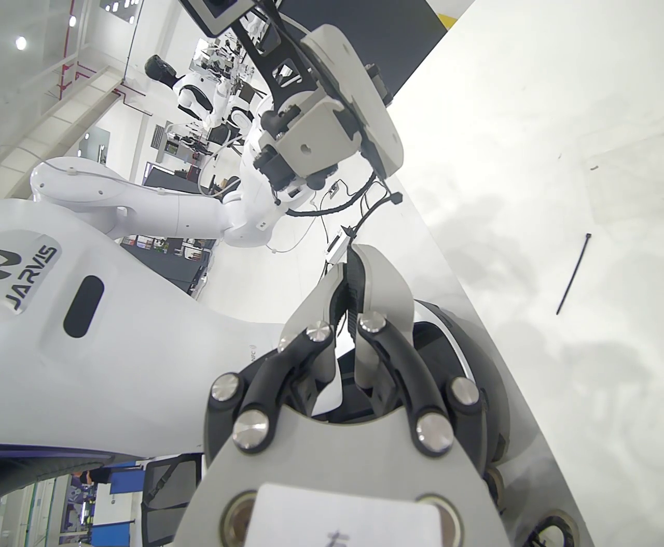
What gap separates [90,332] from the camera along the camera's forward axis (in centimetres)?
22.5

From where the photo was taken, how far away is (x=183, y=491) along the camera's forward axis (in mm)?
1620

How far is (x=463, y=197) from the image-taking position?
1.311ft

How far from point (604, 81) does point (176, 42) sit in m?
6.462

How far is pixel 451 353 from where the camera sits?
28.51 inches

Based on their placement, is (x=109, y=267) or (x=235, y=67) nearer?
(x=109, y=267)

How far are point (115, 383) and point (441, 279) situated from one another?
1.118 meters

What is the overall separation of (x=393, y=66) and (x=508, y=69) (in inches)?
48.67

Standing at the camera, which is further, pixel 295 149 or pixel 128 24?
pixel 128 24

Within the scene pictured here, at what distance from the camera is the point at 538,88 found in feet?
1.158

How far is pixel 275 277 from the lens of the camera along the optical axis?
2285 millimetres

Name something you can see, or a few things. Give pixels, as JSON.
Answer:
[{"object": "loose black zip tie", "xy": [572, 274]}]

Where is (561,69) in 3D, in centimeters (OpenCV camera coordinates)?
(31.3, -27.7, 33.4)

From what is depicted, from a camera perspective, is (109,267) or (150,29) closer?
(109,267)

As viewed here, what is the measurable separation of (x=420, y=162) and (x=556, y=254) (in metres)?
0.288

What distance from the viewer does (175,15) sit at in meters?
4.012

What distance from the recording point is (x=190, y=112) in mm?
2054

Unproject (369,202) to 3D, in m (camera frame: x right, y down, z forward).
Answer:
(0.191, -0.388, 1.623)
